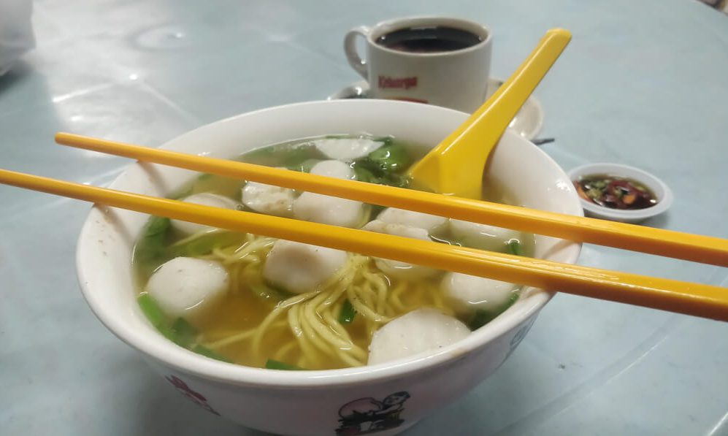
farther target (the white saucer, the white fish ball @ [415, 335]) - the white saucer
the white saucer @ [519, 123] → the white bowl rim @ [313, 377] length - 297 millimeters
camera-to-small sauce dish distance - 427 millimeters
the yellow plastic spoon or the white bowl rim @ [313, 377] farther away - the yellow plastic spoon
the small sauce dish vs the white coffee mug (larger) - the white coffee mug
